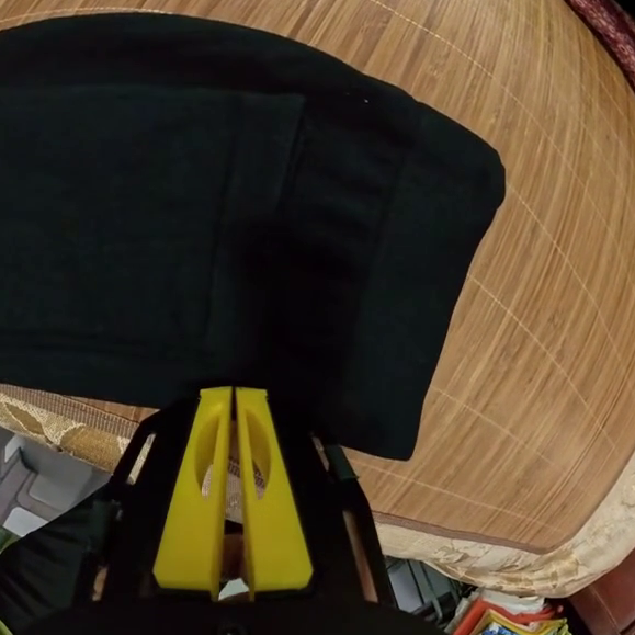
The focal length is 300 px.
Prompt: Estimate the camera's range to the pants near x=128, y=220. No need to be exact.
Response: Maybe 16cm.

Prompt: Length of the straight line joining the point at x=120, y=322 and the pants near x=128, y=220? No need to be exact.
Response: ~7cm

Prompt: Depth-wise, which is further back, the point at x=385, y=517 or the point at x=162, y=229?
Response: Farther: the point at x=385, y=517

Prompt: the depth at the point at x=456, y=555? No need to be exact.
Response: The camera is 35cm from the point at x=456, y=555.

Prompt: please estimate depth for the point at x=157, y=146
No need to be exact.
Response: It's 15cm away.

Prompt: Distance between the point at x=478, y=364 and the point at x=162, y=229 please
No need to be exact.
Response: 27cm

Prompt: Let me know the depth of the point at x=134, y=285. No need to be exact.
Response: Estimated at 17cm.

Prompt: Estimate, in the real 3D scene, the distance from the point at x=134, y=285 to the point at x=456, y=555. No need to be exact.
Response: It's about 53cm.

